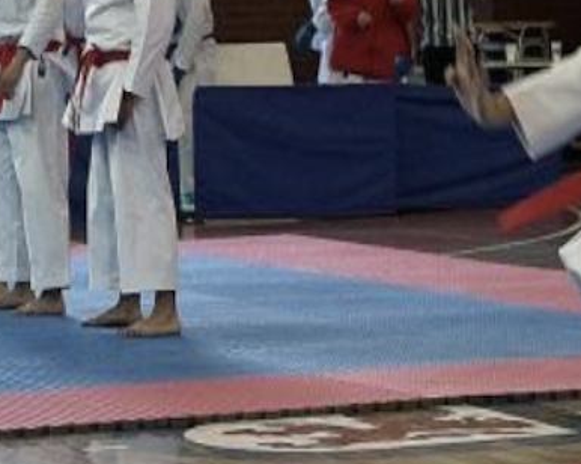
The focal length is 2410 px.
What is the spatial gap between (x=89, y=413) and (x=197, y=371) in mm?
952

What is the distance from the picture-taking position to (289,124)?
46.4ft

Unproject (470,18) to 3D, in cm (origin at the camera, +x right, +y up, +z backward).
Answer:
(109, 129, -1458)

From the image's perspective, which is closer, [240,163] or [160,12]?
[160,12]

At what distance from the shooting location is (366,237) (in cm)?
1324

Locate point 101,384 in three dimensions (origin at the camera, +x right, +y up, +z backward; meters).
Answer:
(-0.62, -0.50, -7.92)

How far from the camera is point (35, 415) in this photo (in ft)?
24.0

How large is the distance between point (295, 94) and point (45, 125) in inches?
179

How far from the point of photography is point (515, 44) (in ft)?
56.3

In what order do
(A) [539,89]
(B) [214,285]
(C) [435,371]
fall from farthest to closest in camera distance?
(B) [214,285]
(C) [435,371]
(A) [539,89]

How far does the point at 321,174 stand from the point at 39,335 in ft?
17.6

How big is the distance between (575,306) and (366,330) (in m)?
1.12

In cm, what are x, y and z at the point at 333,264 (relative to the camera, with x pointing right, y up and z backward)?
(21, -16, -1166)

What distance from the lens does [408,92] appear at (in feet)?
47.5

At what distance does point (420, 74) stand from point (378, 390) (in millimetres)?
8287

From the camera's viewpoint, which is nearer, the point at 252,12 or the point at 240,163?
the point at 240,163

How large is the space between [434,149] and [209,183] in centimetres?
153

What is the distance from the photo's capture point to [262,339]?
900 cm

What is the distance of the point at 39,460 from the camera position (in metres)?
6.70

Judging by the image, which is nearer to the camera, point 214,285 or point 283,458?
point 283,458

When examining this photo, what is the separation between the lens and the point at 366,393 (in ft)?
25.2

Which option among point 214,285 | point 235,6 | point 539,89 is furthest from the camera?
point 235,6

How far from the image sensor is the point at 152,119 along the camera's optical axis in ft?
29.9
